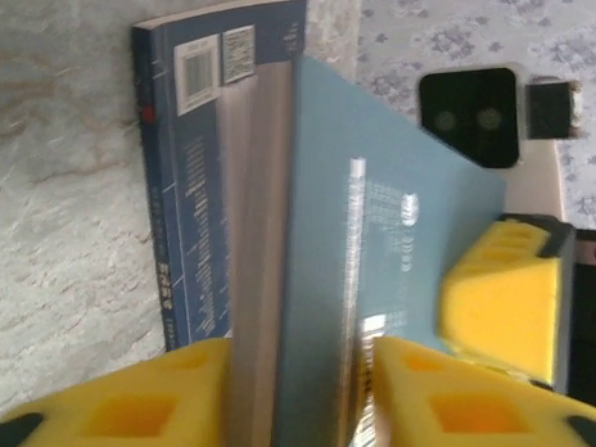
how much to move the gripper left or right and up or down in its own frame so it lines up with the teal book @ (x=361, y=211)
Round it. Right 1 cm; up 3 cm.
